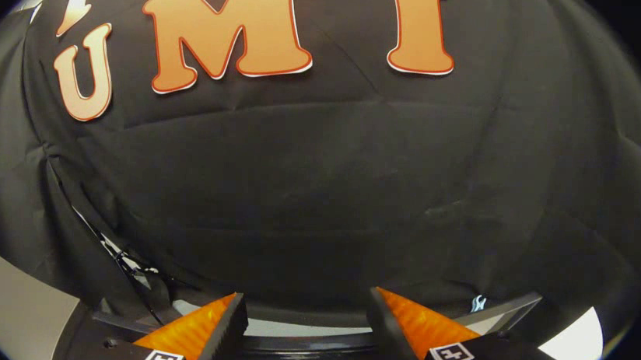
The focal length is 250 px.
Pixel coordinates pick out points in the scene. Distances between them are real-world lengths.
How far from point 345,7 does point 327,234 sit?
26.55 inches

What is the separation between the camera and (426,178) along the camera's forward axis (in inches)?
24.35

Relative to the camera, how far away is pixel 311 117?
21.55 inches

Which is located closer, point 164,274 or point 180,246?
point 180,246

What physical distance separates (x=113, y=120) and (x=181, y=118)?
0.810ft

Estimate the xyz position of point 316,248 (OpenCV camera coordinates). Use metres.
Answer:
(-0.009, 0.240, 0.756)

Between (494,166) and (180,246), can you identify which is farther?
(180,246)

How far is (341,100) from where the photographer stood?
527mm

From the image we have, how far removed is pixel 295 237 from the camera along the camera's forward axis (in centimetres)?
73.5

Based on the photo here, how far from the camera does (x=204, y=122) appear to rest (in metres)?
0.553

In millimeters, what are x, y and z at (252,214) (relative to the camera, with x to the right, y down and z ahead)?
(-192, 113, 698)

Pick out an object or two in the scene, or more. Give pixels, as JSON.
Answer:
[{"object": "washing machine", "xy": [298, 358]}]

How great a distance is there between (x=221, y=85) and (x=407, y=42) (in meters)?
0.421

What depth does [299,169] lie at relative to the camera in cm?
61.5

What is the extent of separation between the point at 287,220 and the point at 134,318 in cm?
99.4

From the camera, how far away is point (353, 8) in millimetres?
415

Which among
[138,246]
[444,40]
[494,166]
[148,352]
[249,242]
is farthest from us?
[138,246]

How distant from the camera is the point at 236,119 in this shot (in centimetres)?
55.1
